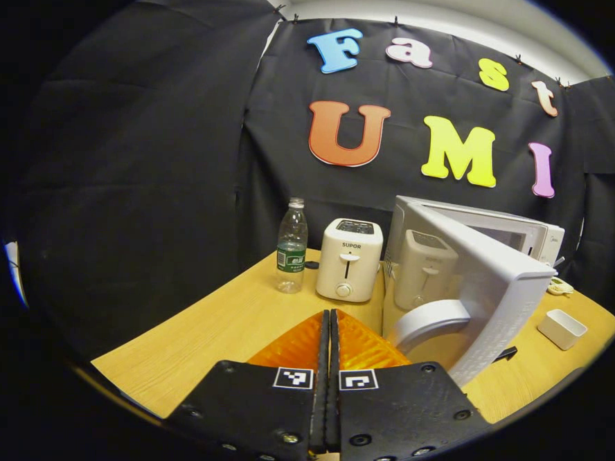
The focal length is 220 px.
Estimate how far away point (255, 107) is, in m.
0.725
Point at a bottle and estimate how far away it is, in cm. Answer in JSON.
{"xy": [292, 230], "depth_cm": 41.3}
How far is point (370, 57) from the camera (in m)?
0.734
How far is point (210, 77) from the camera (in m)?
0.527
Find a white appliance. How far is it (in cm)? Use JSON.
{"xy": [455, 331], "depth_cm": 10.1}
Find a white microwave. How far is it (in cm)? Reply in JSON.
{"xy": [523, 233], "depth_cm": 33.8}
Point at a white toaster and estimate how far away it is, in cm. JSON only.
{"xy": [354, 237], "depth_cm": 39.9}
